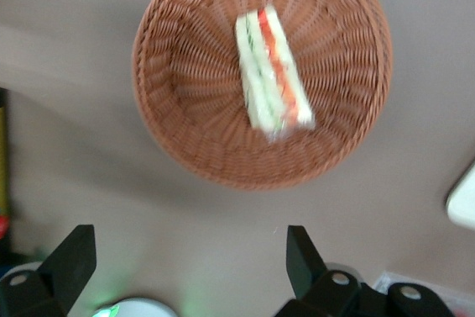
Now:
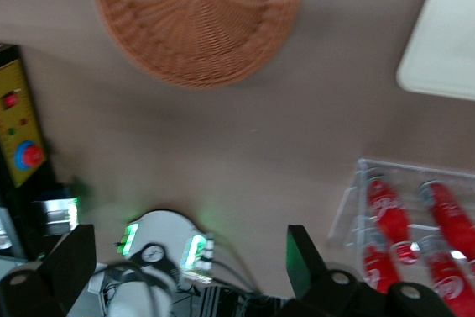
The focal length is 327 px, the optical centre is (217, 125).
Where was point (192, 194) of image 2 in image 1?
[183, 286]
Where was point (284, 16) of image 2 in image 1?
[357, 131]
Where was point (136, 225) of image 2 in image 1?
[107, 314]
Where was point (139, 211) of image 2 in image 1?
[114, 296]
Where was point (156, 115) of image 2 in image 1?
[164, 197]
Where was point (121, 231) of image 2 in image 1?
[81, 315]
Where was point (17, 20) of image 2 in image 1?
[12, 61]
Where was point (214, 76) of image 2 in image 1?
[255, 176]
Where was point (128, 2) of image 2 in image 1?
[169, 73]
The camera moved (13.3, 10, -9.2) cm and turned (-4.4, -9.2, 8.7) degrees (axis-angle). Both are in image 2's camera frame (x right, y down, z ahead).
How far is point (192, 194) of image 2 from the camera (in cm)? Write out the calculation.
In image 1: (183, 286)
Lens distortion: small
Corrected for the turn = (183, 286) rotated by (4.4, 9.2, -8.7) degrees = (258, 255)
Parallax in x = 258 − 192 = 66 px
Pixels from centre = 258 − 217 = 41 px
Depth = (focal length × move right − pixels from centre × move ahead) ÷ parallax = (327 × 13.3 − 41 × (-9.2)) ÷ 66 = (4349.1 − (-377.2)) ÷ 66 = 4726.3 ÷ 66 = 71.6 cm
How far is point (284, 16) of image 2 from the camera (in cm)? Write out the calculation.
In image 1: (357, 131)
Lens distortion: small
Corrected for the turn = (357, 131) rotated by (4.4, 9.2, -8.7) degrees = (422, 78)
Parallax in x = 422 − 284 = 138 px
Pixels from centre = 422 − 217 = 205 px
Depth = (focal length × move right − pixels from centre × move ahead) ÷ parallax = (327 × 13.3 − 205 × (-9.2)) ÷ 138 = (4349.1 − (-1886)) ÷ 138 = 6235.1 ÷ 138 = 45.2 cm
